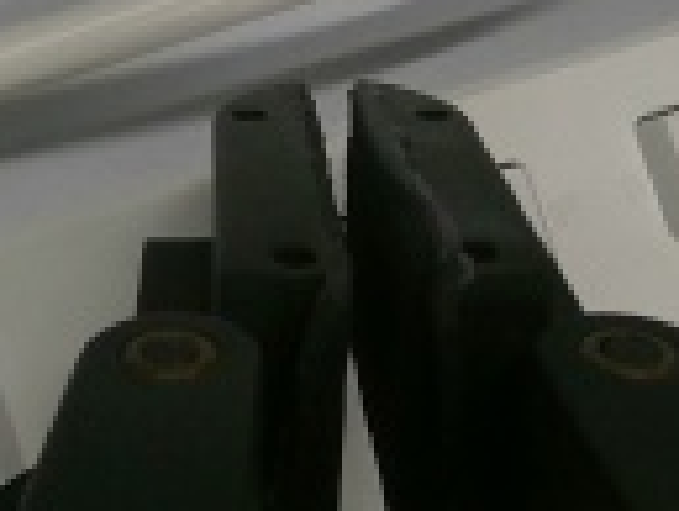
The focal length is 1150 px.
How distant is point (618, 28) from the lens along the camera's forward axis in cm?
15.6

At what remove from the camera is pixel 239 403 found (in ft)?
0.224

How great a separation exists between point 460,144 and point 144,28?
1.60 inches

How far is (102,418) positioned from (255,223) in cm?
2.3

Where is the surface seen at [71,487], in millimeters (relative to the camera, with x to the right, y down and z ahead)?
(-15, 12, 62)

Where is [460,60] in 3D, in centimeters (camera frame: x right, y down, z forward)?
(1.5, -2.5, 14.8)

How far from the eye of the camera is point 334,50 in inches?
5.63

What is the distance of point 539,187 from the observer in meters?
0.121

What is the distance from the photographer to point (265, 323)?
0.079m

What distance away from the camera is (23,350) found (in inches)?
3.98

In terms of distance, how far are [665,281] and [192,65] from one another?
6.0 centimetres

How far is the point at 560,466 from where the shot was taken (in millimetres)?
72

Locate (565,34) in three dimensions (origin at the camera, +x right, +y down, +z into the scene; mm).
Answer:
(30, -30, 154)

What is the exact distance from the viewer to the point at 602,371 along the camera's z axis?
0.074 meters

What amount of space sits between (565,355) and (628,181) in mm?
55

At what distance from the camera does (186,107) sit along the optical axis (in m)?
0.137
